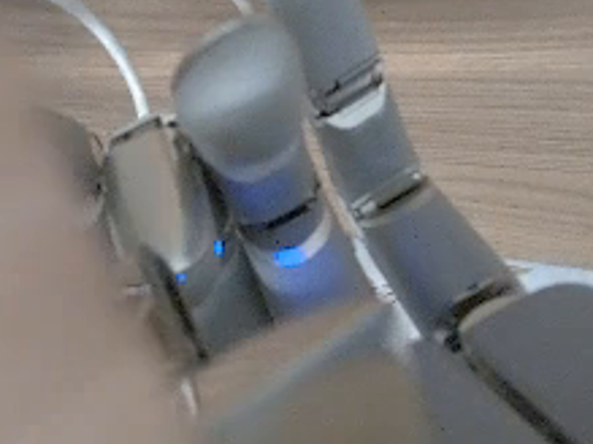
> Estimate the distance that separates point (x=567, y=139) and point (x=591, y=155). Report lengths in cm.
1.7 centimeters.
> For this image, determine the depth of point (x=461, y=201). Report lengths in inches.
16.9 inches.
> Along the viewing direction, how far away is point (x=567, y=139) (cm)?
35.9 centimeters.
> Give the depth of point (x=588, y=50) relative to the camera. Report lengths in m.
0.313 meters.
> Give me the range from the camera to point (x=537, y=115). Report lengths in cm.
35.3 centimeters.
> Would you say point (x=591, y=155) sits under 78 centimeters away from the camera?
Yep.
